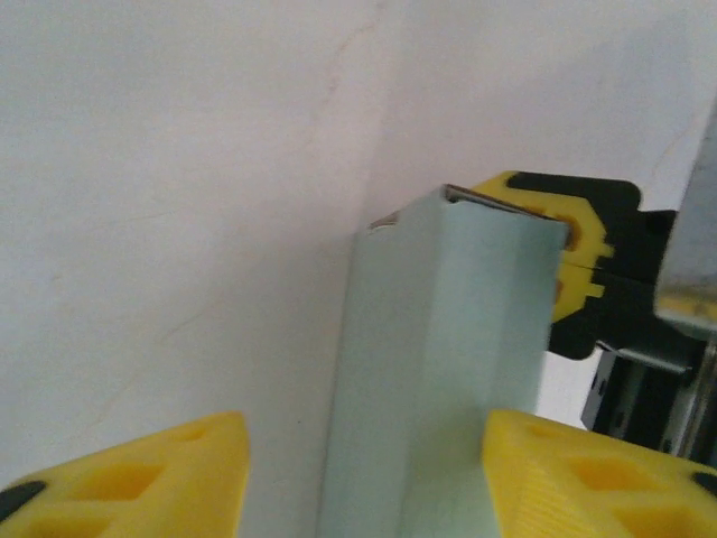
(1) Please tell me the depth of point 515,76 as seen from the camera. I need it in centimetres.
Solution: Looking through the camera, point 515,76 is about 27.2 cm away.
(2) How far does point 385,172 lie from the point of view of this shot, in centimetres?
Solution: In camera coordinates, point 385,172 has a depth of 22.9 cm.
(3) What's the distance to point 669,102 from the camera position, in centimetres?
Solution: From the viewpoint of this photo, point 669,102 is 35.9 cm away.
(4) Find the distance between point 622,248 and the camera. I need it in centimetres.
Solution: The camera sees point 622,248 at a depth of 11.9 cm.
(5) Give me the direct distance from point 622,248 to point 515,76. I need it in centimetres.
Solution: Point 515,76 lies at a distance from point 622,248 of about 19.2 cm.
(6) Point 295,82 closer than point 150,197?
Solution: No
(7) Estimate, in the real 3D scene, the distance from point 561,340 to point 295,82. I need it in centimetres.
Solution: In the real scene, point 561,340 and point 295,82 are separated by 15.8 cm, point to point.
